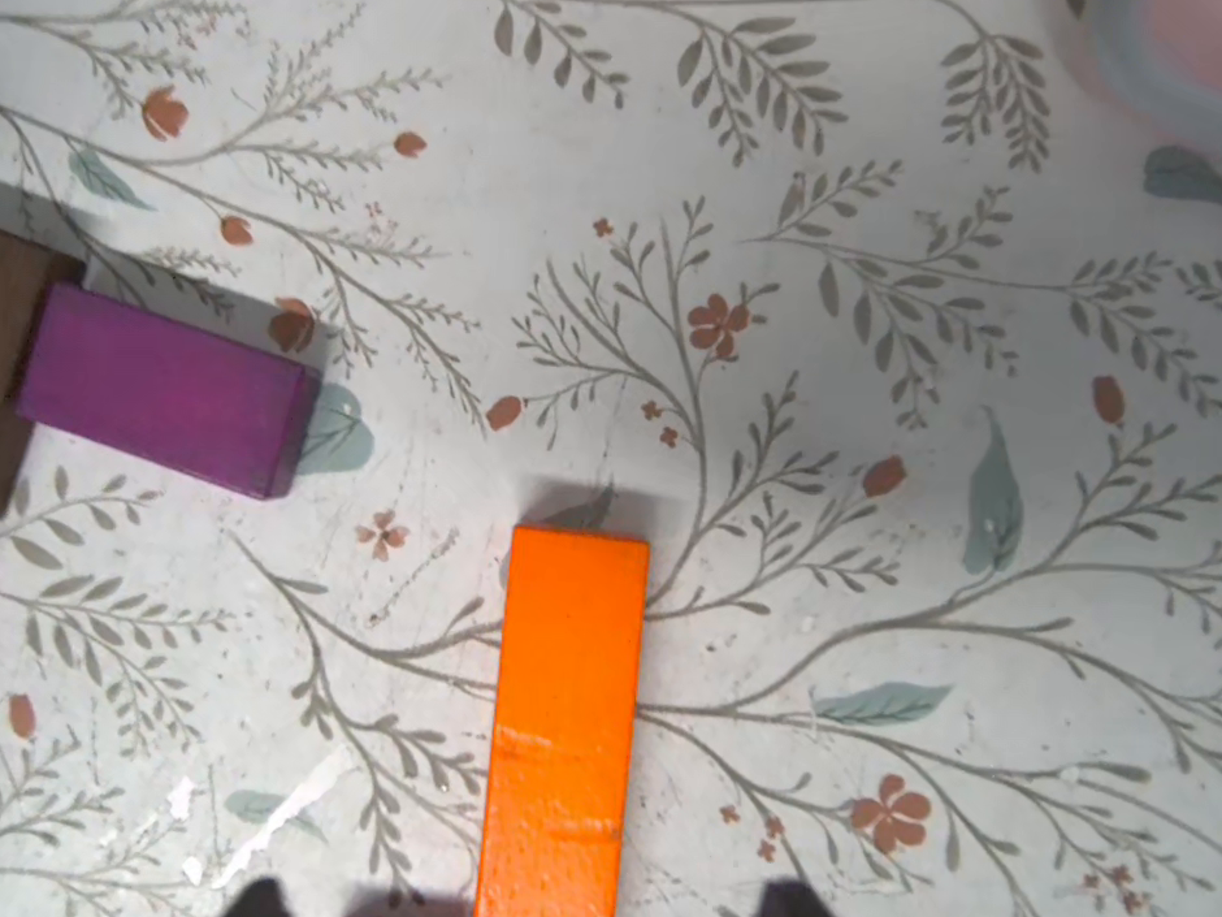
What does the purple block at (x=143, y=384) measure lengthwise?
6.2 cm

